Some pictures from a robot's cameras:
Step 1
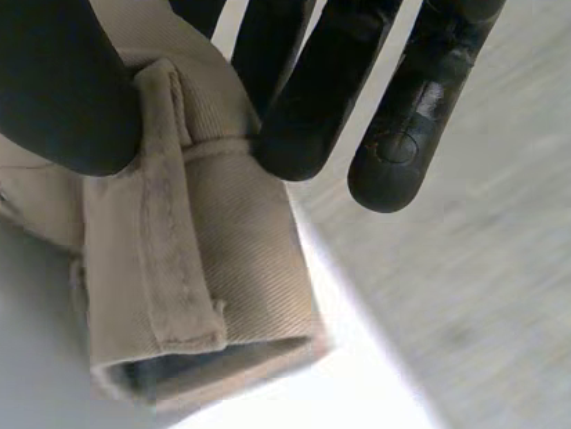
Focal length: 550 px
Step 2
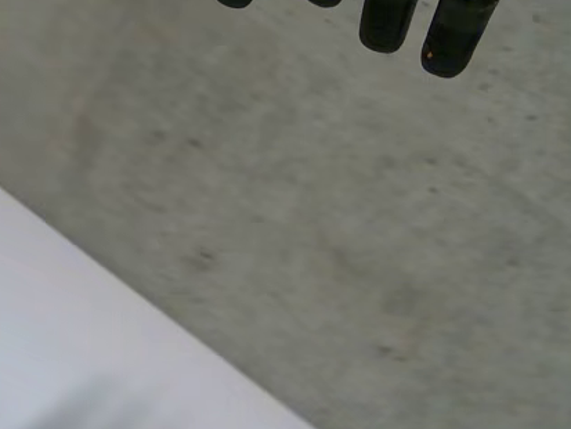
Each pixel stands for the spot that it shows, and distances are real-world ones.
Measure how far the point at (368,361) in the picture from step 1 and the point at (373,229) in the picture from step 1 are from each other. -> 16.0 centimeters.
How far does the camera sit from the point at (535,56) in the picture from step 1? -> 58.8 centimeters.
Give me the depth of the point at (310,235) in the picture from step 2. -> 55.8 centimeters.
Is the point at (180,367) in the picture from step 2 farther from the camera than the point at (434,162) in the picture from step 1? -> No.
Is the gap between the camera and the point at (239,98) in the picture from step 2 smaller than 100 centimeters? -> Yes.
